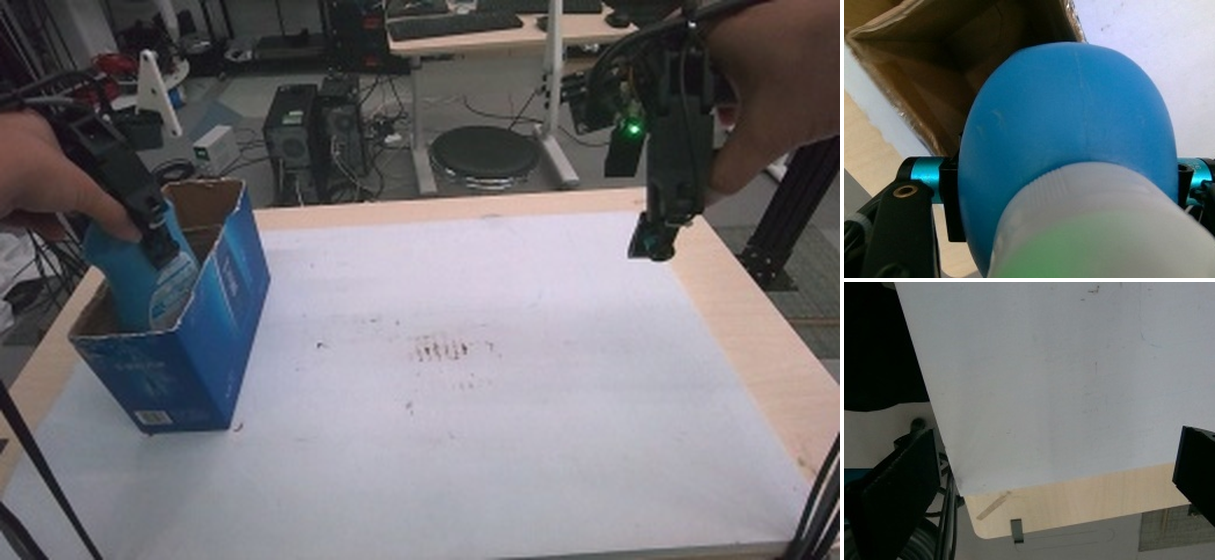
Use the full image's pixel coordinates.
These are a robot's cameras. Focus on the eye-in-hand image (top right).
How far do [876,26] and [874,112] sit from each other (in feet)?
0.722

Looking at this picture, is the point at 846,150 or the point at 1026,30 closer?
the point at 1026,30

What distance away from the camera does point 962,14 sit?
21.3 cm

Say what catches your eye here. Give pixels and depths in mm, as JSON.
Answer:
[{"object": "blue bottle", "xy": [1064, 133], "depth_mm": 82}]

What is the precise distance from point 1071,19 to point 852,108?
0.292 meters

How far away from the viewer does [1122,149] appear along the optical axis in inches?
3.27

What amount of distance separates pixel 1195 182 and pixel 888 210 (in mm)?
111

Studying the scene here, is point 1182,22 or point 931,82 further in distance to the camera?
point 1182,22

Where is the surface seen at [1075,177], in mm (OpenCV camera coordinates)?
(13, 11, 71)

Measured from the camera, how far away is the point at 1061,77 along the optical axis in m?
0.087

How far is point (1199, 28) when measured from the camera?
0.910 ft

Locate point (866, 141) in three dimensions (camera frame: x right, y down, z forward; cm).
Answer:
(-20.1, 0.4, 31.2)

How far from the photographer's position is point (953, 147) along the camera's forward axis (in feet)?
0.515

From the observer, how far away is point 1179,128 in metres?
0.316

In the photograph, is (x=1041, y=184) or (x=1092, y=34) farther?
(x=1092, y=34)

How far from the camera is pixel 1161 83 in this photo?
0.972ft

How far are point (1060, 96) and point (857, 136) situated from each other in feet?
1.034

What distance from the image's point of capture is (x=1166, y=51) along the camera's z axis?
0.931 ft
